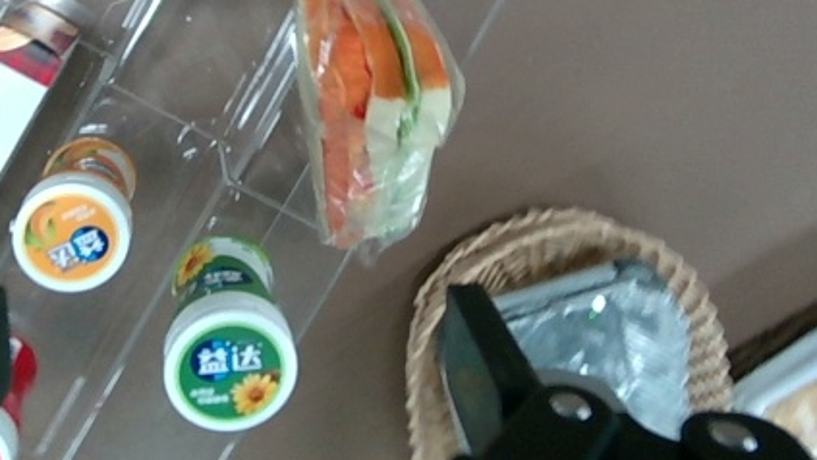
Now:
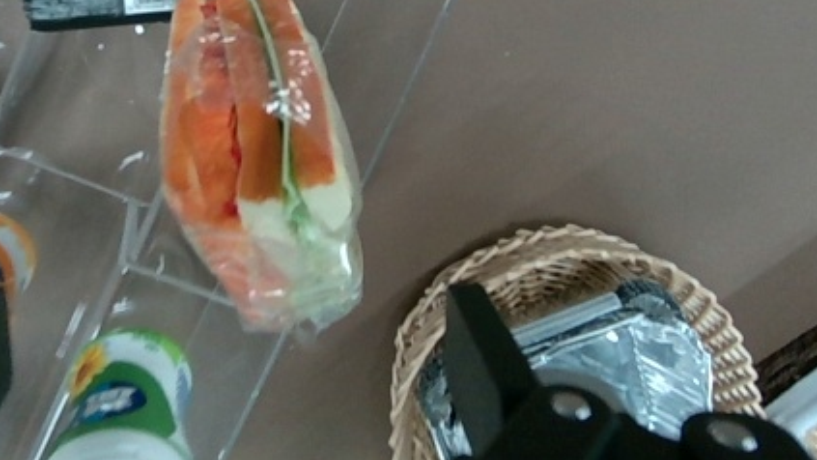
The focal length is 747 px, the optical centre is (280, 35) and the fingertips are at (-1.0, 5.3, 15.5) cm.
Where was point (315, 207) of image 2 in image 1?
[428, 110]
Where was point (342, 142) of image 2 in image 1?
[450, 64]
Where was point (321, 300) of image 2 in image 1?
[390, 220]
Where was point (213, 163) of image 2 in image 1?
[352, 73]
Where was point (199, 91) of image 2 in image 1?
[333, 27]
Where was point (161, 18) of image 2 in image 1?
out of view
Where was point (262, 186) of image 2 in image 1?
[391, 90]
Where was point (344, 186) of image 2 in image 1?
[448, 100]
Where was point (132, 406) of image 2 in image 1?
[243, 281]
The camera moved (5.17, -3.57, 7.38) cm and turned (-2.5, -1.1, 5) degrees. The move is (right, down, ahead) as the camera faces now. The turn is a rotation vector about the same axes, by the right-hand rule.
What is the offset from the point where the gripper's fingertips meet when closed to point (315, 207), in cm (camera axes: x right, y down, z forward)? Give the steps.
Match in image 1: (428, 110)
Lens distortion: small
Corrected for the turn = (428, 110) rotated by (2.5, 1.1, -5) degrees = (447, 64)
Disparity in y = 64 - 207 = -143 px
Pixels from centre = 64 - 35 = 29 px
Depth = (focal length × move down - pixels from centre × move ahead) / disparity = (747 × (-3.57) - 29 × 7.38) / (-143) = (-2666.79 - 214.02) / (-143) = -2880.81 / (-143) = 20.1 cm
Right of the camera = (x - centre x) × depth / focal length = (315 - 280) × 20.1 / 747 = 0.9 cm
Down from the camera = (y - centre y) × depth / focal length = (207 - 35) × 20.1 / 747 = 4.6 cm
From the fingertips = (right, down, depth) - fingertips = (0.9, 4.6, 20.1) - (-1.0, 5.3, 15.5) = (1.9, -0.7, 4.6) cm
Would closing now pinch that exact spot? no
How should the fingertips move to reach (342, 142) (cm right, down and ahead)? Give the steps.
Match in image 1: (450, 64)
Lens distortion: small
Corrected for the turn = (450, 64) rotated by (2.5, 1.1, -5) degrees = (466, 16)
Disparity in y = 16 - 142 = -126 px
Pixels from centre = 16 - 35 = -19 px
Depth = (focal length × move down - pixels from centre × move ahead) / disparity = (747 × (-3.57) - (-19) × 7.38) / (-126) = (-2666.79 - (-140.22)) / (-126) = -2526.57 / (-126) = 20.1 cm
Right of the camera = (x - centre x) × depth / focal length = (342 - 280) × 20.1 / 747 = 1.7 cm
Down from the camera = (y - centre y) × depth / focal length = (142 - 35) × 20.1 / 747 = 2.9 cm
From the fingertips = (right, down, depth) - fingertips = (1.7, 2.9, 20.1) - (-1.0, 5.3, 15.5) = (2.7, -2.4, 4.6) cm
Would closing now pinch that exact spot? no
